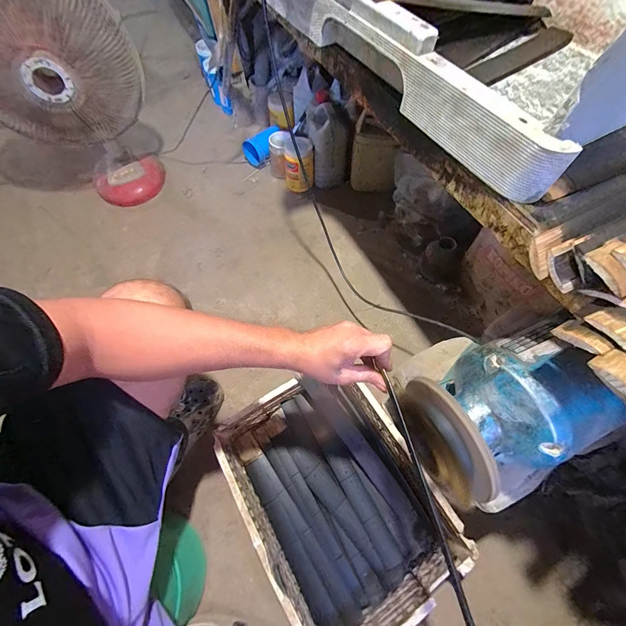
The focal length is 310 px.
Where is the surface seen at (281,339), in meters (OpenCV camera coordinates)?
(-0.038, 0.032, 0.370)

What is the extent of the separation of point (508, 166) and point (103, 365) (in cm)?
46.2

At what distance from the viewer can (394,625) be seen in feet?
1.564

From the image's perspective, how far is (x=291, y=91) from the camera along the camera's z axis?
103.7 centimetres

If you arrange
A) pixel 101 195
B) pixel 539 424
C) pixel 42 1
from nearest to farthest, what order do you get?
1. pixel 539 424
2. pixel 42 1
3. pixel 101 195

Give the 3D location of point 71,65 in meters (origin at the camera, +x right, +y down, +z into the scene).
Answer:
(-0.556, -0.570, 0.706)

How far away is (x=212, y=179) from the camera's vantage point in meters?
1.106

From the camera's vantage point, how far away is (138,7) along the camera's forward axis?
5.256 ft

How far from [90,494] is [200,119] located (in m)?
1.296

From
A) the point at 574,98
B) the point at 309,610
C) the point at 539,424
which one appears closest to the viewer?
the point at 574,98

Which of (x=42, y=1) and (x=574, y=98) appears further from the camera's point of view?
(x=42, y=1)

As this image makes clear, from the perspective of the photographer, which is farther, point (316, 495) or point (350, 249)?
point (350, 249)

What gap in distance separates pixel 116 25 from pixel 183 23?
1.228m

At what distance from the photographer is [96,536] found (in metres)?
0.365

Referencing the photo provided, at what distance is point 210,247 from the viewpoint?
0.963m

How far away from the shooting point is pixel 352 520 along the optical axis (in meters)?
0.584

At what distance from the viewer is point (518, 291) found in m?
0.664

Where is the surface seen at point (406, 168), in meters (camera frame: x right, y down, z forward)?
(0.264, -0.409, 0.870)

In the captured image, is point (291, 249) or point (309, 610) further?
point (291, 249)

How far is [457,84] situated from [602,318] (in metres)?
0.275

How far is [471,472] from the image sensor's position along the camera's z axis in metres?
0.326

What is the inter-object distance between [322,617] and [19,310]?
64.6 cm

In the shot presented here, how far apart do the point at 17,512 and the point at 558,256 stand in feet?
1.986
